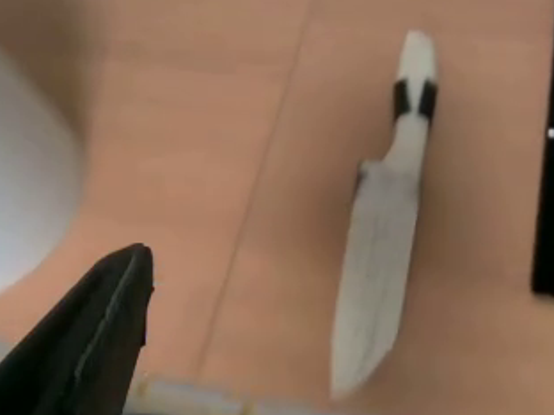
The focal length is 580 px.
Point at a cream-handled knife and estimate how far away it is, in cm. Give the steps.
Location: (384, 208)
Edges: (353, 210), (416, 220)
Apparent size = √((416 - 353)² + (220 - 210)²) = 64 px
Real size ≈ 4.4 cm
Distance = focal length × real size / apparent size = 580 × 4.4 / 64 = 39.9 cm
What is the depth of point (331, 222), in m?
0.414
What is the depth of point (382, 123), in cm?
44.7
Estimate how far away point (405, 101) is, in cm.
42.8
